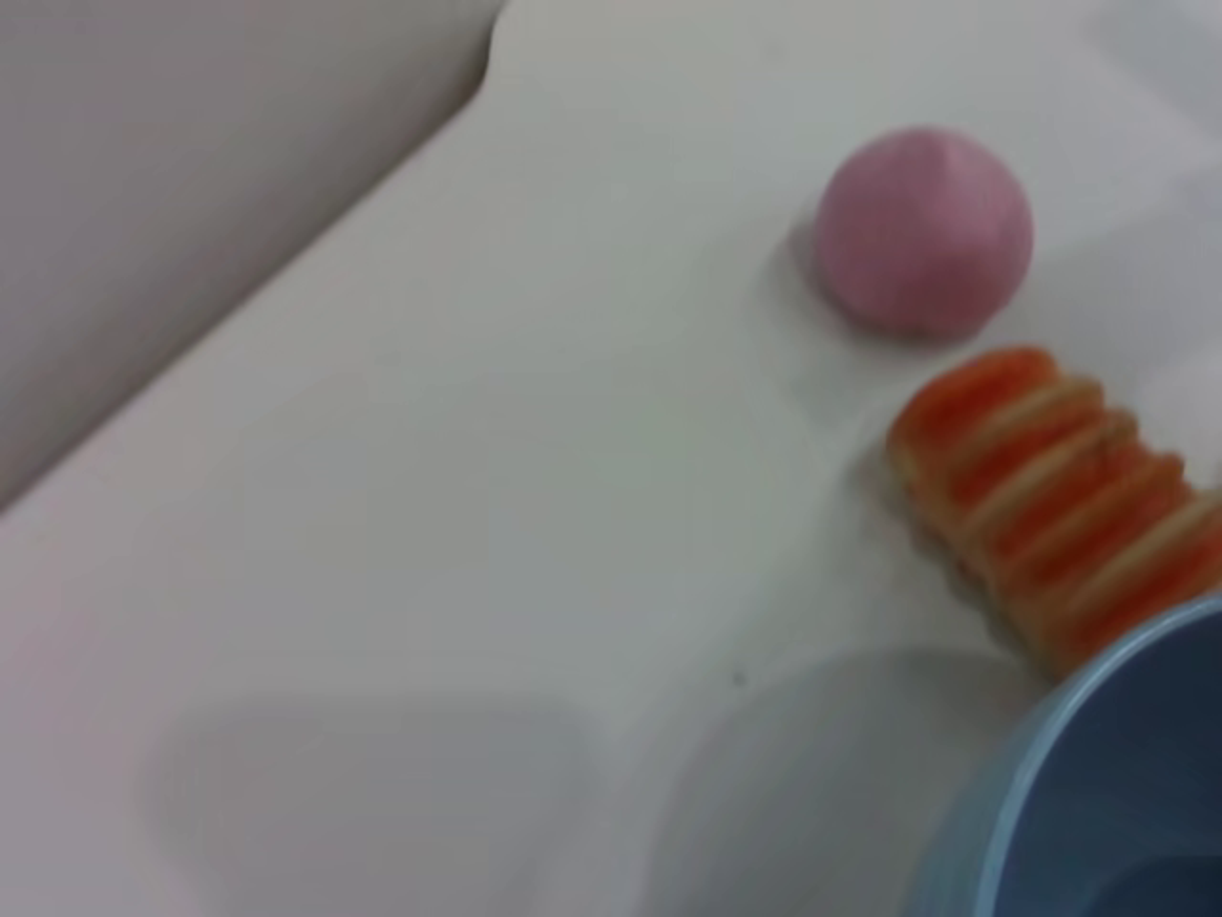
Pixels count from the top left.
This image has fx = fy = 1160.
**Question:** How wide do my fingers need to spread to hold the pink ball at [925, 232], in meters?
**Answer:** 0.06

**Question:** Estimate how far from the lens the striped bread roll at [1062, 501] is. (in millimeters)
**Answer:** 294

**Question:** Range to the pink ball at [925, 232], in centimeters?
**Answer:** 34

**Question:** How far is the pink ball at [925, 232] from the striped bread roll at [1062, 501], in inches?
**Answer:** 4

